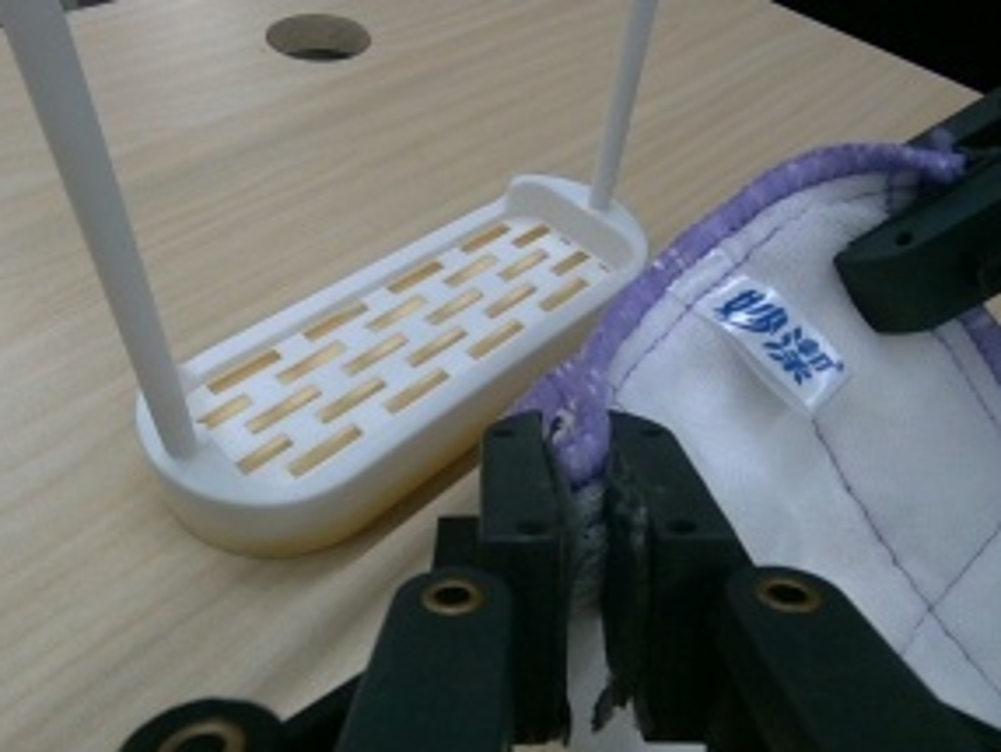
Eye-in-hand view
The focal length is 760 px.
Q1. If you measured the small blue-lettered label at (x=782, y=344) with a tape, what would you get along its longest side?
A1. About 2.3 centimeters

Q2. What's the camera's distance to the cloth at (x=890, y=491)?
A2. About 13.0 centimeters

